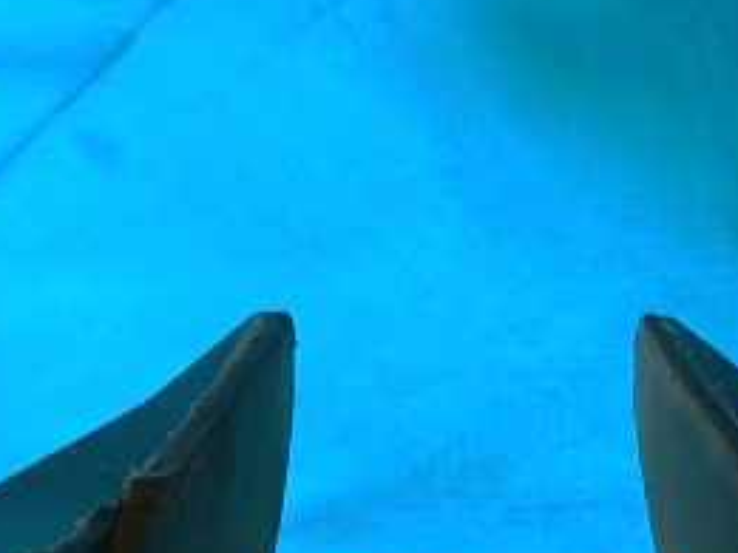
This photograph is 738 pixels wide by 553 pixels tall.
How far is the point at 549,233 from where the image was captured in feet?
0.61

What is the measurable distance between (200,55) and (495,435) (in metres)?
0.09

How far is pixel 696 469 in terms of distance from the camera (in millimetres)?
109

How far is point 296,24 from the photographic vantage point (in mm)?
191

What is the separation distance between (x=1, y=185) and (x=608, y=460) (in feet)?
0.53

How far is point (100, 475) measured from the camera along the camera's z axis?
0.10m

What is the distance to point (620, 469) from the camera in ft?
0.67

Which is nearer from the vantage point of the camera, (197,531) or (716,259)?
(197,531)

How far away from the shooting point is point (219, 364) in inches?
5.04

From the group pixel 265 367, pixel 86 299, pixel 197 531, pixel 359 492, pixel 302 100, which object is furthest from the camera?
pixel 86 299

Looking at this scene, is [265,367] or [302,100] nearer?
[265,367]

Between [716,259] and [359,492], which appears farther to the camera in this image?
[359,492]

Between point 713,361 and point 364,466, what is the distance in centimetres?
13.5

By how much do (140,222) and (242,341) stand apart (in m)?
0.12

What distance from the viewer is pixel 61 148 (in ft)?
0.84

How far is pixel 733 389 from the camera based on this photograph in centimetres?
11.2

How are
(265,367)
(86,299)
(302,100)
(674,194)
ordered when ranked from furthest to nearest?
(86,299) → (302,100) → (674,194) → (265,367)

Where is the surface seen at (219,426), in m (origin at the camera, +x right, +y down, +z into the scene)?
(-0.014, 0.014, 0.109)

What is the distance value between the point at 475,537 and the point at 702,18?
0.13 meters

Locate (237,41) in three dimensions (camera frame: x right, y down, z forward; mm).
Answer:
(-24, -43, 202)

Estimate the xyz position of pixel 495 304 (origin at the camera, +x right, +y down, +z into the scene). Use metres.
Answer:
(0.023, 0.005, 0.201)

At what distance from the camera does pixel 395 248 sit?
0.21 metres

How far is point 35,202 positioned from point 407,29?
12.8 cm
